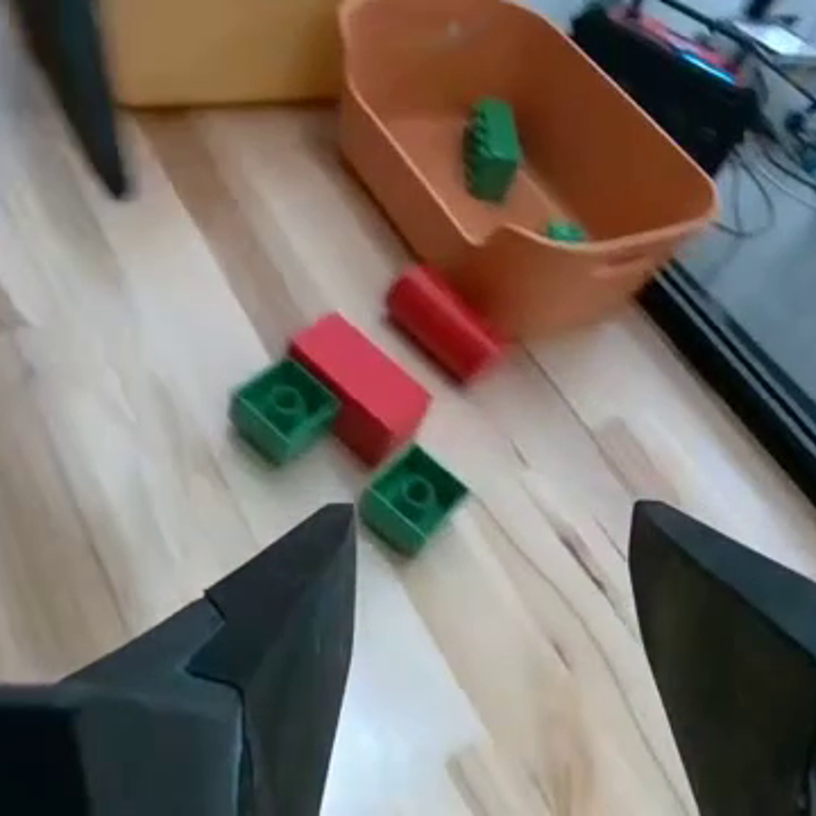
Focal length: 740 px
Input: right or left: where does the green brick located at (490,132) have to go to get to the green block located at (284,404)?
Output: Left
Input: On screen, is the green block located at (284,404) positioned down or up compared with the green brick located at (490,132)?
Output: Down
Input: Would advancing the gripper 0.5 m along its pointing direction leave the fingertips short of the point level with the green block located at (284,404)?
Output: No
